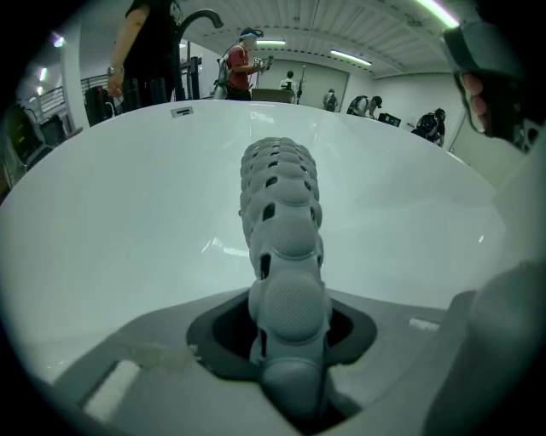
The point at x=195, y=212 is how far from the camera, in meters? approx. 0.425 m
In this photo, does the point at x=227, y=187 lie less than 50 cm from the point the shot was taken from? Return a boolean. false
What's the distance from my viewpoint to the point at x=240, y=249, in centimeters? approx. 46.8 cm
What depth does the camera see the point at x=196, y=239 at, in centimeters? approx. 43.0 cm
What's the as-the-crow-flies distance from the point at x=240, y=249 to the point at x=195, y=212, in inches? approx. 8.5 in
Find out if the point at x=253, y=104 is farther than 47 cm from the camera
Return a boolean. true
